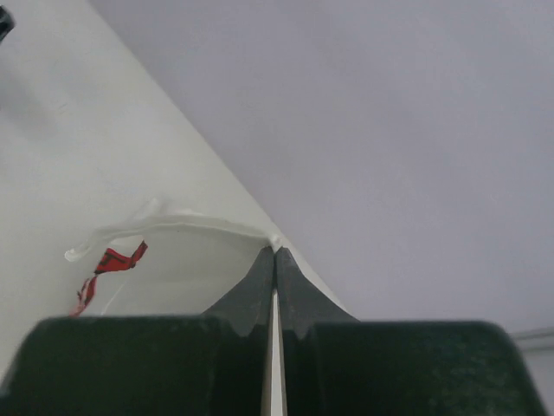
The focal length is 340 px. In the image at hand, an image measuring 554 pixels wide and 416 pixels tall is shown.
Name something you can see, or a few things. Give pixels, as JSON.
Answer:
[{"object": "cloth", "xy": [174, 251]}]

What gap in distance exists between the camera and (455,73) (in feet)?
1.598

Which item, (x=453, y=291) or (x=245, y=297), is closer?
(x=245, y=297)

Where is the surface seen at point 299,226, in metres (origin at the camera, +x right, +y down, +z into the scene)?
(0.051, 0.032, 0.785)

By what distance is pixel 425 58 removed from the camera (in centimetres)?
49.8

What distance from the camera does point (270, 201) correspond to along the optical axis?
795mm

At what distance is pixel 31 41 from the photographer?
2.082 feet

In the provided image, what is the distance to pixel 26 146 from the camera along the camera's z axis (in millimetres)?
553

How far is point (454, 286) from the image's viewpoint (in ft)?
2.105

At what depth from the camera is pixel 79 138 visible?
0.609 m

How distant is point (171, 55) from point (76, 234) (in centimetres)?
44.8

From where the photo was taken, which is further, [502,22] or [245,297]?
[502,22]

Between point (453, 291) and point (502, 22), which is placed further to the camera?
point (453, 291)

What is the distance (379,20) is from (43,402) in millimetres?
592

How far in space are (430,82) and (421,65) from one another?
3.0cm

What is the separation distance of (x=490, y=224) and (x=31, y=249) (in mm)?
719

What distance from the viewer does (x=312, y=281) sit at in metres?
0.804

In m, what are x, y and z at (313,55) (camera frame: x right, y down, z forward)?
(0.062, -0.272, 0.579)
